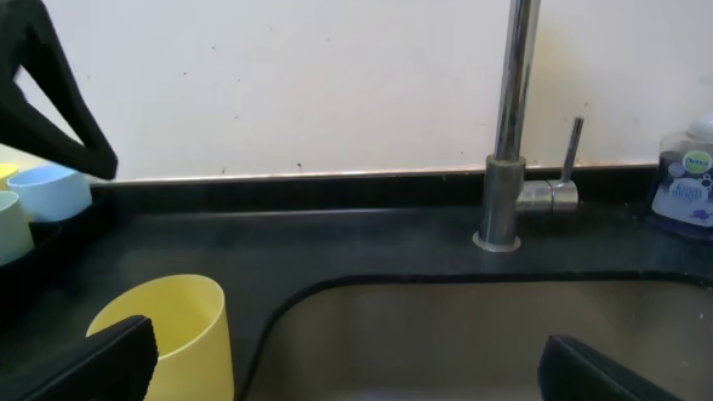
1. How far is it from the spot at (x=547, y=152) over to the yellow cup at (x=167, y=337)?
Around 17.9 inches.
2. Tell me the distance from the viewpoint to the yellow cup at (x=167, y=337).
It's about 10.2 inches away.
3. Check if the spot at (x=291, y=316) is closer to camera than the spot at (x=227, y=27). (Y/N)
Y
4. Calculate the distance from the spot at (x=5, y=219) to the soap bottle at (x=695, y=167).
Around 26.8 inches, point to point.
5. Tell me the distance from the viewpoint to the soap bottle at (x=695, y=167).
The depth is 16.0 inches.
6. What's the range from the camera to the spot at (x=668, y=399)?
It's roughly 2.6 inches from the lens.
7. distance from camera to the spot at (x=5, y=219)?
About 14.5 inches from the camera.
